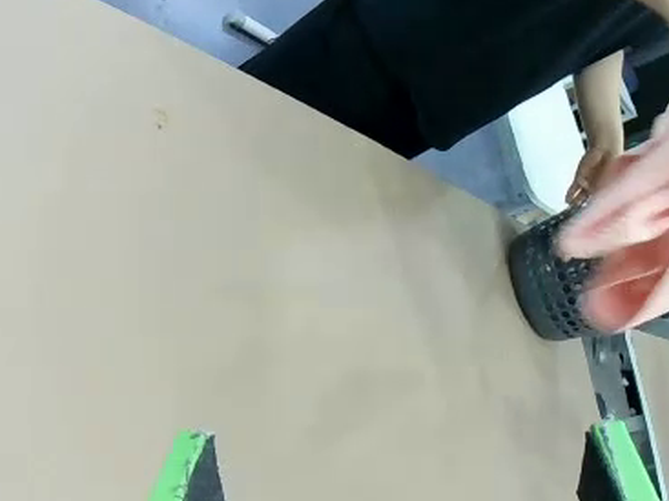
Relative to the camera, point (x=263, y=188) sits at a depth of 629 mm.
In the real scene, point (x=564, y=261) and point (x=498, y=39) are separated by 380 mm, point to point.
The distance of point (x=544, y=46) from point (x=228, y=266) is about 476 mm.
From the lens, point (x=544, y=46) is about 754 mm away.
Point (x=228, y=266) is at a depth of 557 mm.
